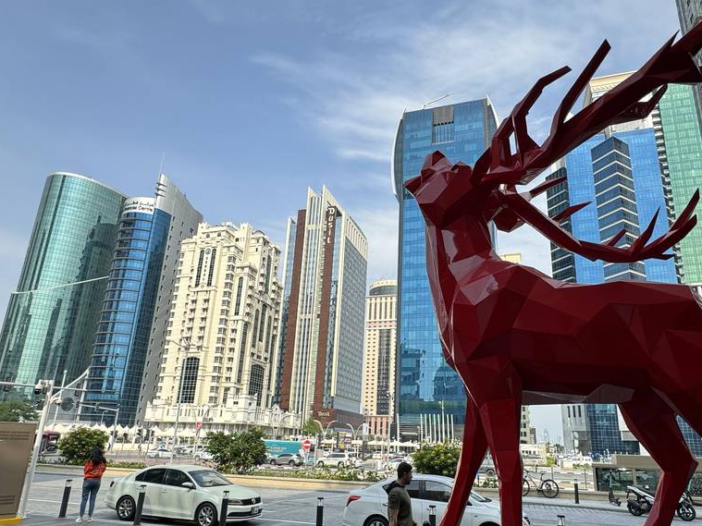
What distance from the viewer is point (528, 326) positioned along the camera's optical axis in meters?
4.28

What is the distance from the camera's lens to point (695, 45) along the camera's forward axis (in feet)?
12.0

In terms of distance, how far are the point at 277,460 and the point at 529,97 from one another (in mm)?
48563

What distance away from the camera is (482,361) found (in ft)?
14.3

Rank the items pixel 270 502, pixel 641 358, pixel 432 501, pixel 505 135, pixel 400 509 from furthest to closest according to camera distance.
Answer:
pixel 270 502
pixel 432 501
pixel 400 509
pixel 505 135
pixel 641 358

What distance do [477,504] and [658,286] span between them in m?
8.23

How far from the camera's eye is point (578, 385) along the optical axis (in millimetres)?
4265

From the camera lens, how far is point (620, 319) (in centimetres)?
407

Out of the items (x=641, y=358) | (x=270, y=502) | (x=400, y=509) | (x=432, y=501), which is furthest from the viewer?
(x=270, y=502)

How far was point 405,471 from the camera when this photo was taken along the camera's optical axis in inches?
289

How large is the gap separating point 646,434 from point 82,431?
101 feet

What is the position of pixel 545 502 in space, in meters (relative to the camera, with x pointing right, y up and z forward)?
(8.38, -10.23, 21.19)

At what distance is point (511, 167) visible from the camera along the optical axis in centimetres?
464

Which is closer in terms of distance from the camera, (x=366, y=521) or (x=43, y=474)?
(x=366, y=521)

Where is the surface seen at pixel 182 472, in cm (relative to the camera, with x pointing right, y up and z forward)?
(-409, -516, 1289)

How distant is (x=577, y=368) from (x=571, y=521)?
1389cm

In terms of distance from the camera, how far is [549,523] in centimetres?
1490

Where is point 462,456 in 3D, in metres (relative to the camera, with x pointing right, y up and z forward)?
(1.11, -1.89, 4.90)

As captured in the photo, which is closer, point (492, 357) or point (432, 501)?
point (492, 357)

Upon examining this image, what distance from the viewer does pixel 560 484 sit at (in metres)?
31.4

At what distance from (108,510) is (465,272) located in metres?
14.5

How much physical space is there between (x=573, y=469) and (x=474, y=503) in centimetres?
5596

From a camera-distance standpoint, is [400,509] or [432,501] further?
[432,501]
